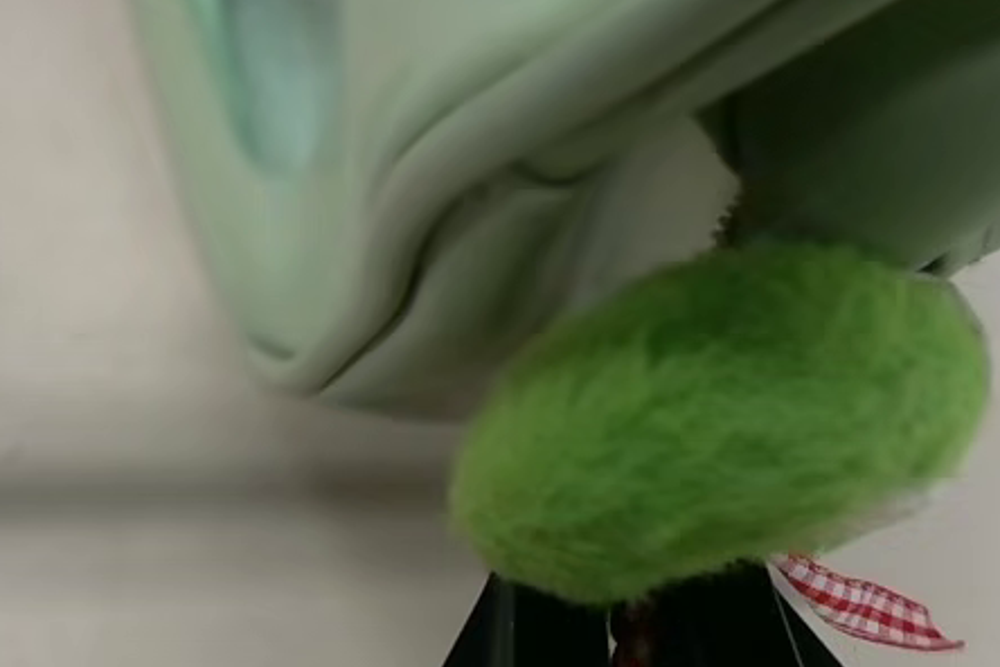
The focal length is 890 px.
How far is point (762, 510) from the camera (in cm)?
5.9
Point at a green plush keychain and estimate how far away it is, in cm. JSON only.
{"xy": [748, 406], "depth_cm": 5.6}
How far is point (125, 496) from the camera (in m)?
0.122
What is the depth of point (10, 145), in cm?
12.3
